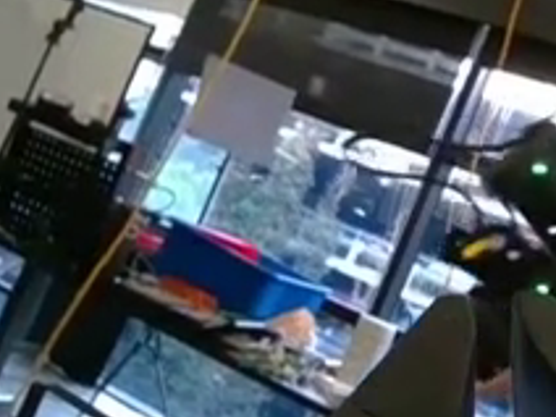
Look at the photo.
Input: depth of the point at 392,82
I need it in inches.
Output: Estimated at 147.7 inches.
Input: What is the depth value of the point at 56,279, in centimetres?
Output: Its depth is about 262.3 centimetres.
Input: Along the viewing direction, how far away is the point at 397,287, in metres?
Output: The point at 397,287 sits about 3.621 metres away.
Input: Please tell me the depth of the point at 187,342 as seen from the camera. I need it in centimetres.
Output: About 236.0 centimetres from the camera.
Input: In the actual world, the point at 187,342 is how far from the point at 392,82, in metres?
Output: Close to 1.829 metres.
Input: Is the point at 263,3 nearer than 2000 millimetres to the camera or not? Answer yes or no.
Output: no
